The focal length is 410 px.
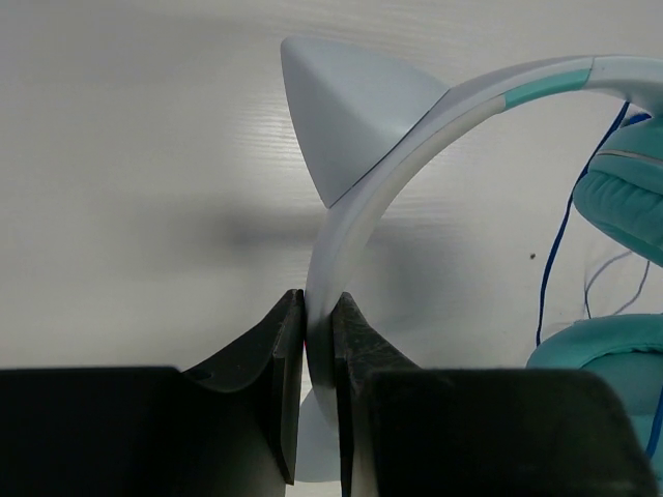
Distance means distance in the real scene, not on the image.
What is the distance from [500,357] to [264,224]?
19.3cm

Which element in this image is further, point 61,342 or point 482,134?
point 482,134

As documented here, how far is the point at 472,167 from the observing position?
0.279 metres

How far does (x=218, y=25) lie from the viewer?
230 millimetres

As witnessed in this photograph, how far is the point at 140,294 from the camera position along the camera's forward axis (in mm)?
226

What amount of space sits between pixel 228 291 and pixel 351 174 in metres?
0.150

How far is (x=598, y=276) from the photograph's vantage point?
0.313 meters

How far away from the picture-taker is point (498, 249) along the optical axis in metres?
0.288

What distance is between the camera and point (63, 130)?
212 mm

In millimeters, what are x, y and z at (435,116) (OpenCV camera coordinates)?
(26, -36, 104)

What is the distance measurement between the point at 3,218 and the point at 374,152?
8.14 inches

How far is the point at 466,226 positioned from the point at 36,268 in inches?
10.20

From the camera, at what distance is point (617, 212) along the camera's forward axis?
0.125 metres

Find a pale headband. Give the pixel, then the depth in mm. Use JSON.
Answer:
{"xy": [363, 207], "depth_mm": 110}

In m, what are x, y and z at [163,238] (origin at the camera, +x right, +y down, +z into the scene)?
(-0.097, -0.009, 0.228)

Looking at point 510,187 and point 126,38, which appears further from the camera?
point 510,187

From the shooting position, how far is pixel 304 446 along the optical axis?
0.562 feet

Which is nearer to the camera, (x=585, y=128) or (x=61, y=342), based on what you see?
(x=61, y=342)
